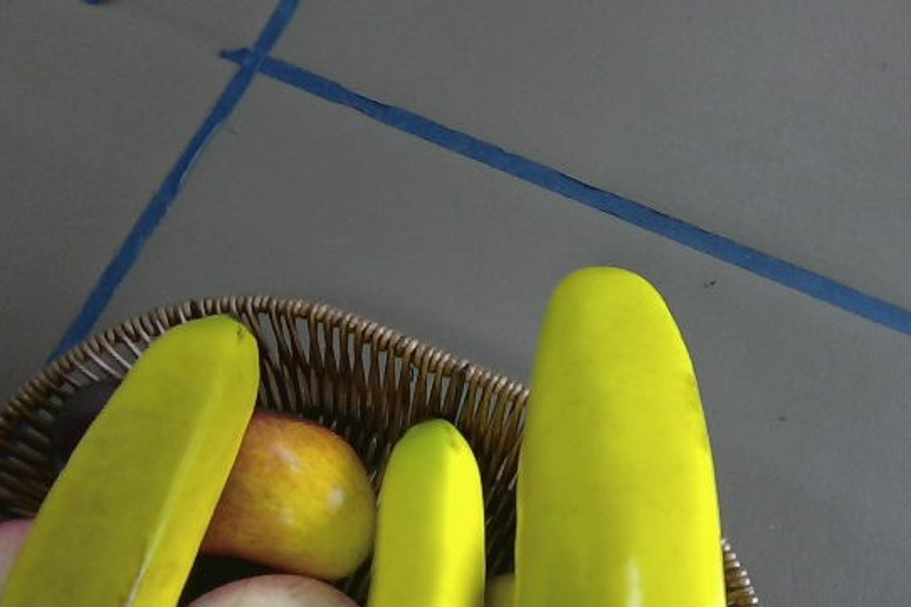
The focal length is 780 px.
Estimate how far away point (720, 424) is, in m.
0.32
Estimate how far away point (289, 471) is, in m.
0.26
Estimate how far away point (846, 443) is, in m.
0.32
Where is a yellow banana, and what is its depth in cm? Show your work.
Pixel: (96, 580)
Edge pixels: (29, 534), (182, 585)
Span in pixels = √((182 - 29)² + (585 - 534)²) = 161 px
Actual span ≈ 4.3 cm
Depth = focal length · actual span / span in pixels = 780 · 4.3 / 161 = 20.8 cm
